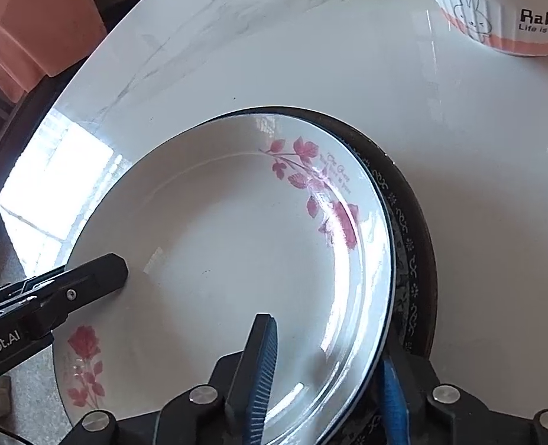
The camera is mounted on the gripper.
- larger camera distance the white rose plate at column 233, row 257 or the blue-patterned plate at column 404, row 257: The white rose plate.
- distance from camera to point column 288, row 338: 14 centimetres.
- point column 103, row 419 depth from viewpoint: 7 centimetres.
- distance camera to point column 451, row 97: 17 centimetres.
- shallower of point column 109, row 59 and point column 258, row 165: Point column 258, row 165.
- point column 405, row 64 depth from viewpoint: 20 centimetres.
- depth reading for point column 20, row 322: 10 centimetres.
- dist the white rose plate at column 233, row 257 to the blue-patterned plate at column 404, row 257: 9 centimetres.
